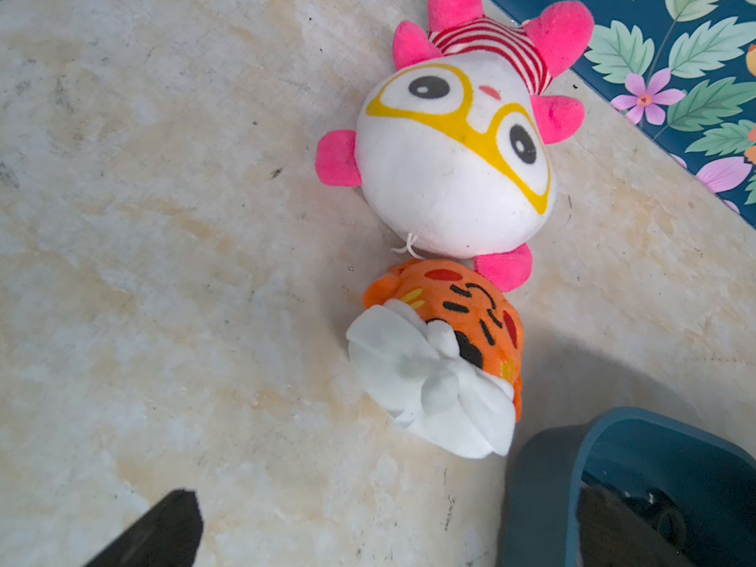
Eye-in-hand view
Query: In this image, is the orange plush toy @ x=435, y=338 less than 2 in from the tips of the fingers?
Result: No
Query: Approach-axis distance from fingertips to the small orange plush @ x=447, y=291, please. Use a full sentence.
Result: The approach-axis offset between the TCP and the small orange plush @ x=447, y=291 is 0.118 m.
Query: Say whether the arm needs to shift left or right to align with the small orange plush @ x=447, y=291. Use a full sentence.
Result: With the gripper as reference, the small orange plush @ x=447, y=291 sits to the right.
